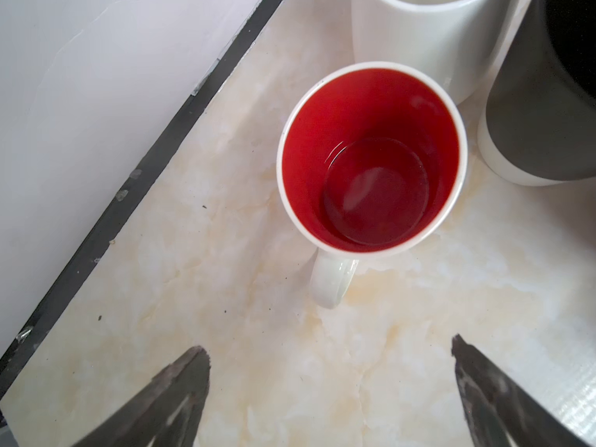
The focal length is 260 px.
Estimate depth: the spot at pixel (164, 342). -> 24.0 centimetres
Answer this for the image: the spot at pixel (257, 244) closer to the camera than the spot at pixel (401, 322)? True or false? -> False
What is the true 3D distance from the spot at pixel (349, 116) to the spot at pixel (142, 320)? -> 23.8 centimetres
